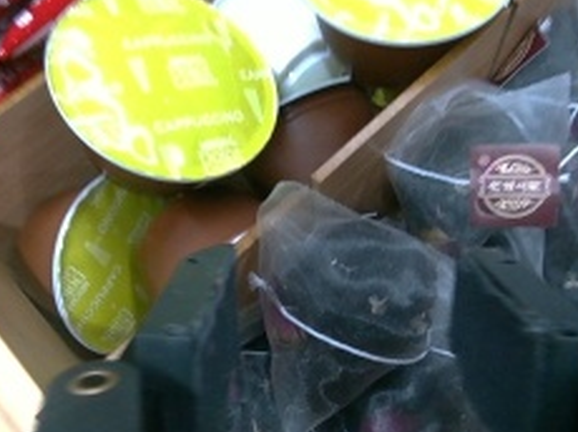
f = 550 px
the small red tag @ column 516, row 187 breadth (m) = 0.02
the small red tag @ column 516, row 187 depth from viewpoint (m) = 0.13
